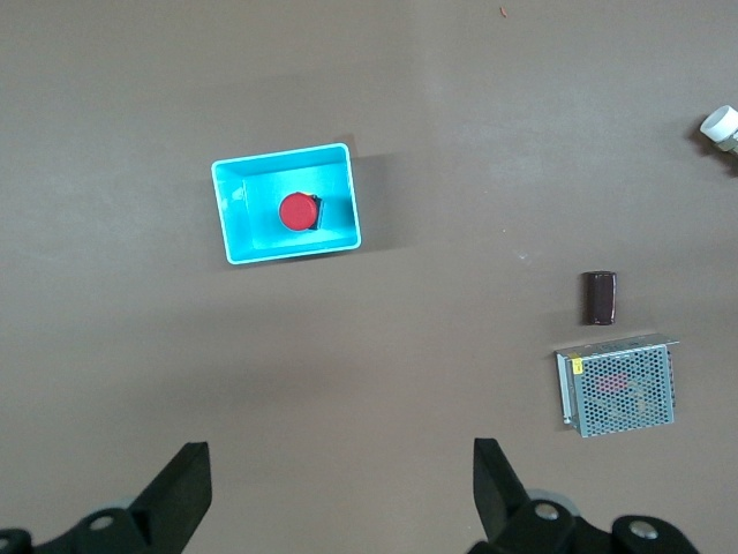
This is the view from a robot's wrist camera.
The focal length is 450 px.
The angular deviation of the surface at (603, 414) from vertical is 89°.
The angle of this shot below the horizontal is 83°.
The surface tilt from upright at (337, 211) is 89°.
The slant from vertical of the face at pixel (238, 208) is 6°.
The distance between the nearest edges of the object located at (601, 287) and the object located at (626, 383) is 2.4 cm.
